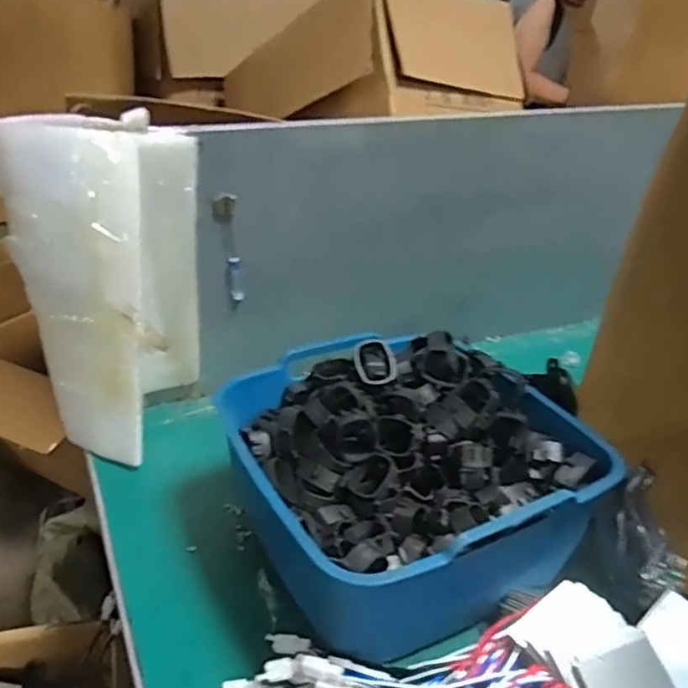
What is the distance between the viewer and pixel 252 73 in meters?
1.572

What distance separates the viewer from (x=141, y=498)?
681 mm

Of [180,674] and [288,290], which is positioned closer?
[180,674]

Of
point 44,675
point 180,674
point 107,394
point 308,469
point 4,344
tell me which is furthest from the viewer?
point 4,344

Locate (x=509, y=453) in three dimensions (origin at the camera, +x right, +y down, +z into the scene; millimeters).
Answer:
(152, 102, 601)

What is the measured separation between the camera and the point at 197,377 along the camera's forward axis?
831 millimetres

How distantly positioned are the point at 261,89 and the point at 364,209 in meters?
0.869

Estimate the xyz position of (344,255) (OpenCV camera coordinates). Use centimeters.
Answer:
(0.0, -11.7, 87.6)

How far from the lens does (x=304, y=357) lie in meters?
0.672

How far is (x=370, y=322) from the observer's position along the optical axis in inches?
36.54

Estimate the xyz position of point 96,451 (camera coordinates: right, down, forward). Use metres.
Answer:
(-0.279, 0.121, 0.716)

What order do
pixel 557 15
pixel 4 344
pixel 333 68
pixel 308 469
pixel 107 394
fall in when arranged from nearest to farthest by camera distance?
pixel 308 469 → pixel 107 394 → pixel 333 68 → pixel 4 344 → pixel 557 15

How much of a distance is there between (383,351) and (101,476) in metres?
0.344

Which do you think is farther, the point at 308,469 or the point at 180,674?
the point at 308,469

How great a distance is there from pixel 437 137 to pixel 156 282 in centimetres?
40.3

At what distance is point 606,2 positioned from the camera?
2.015 meters

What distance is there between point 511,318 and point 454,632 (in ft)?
1.847

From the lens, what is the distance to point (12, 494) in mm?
1588

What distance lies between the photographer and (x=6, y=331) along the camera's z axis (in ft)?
5.415

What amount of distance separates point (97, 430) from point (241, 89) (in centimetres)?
114.4

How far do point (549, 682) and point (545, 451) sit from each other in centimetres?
18.5

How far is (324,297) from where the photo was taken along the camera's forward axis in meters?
0.886

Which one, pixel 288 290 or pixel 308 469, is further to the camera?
pixel 288 290
